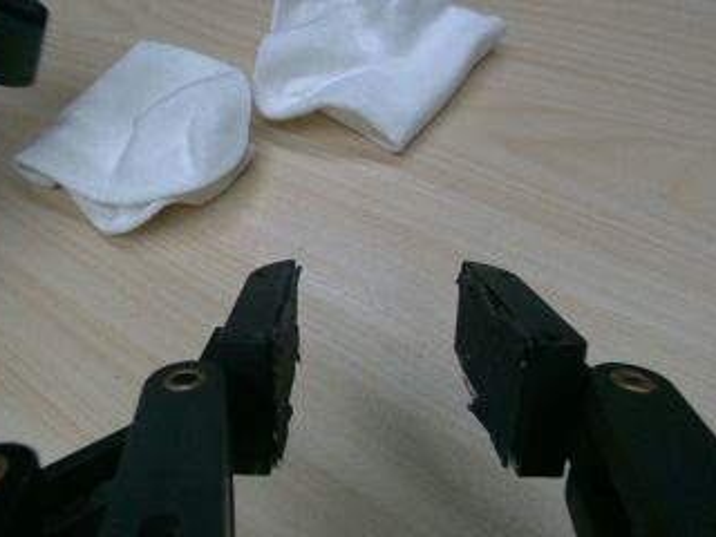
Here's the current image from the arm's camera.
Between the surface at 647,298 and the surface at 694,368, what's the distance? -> ~0.9 in
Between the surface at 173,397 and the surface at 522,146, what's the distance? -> ~6.4 in
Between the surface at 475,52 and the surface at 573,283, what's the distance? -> ~4.2 in
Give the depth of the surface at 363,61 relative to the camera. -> ~8.0 in
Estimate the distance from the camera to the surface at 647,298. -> ~5.9 in
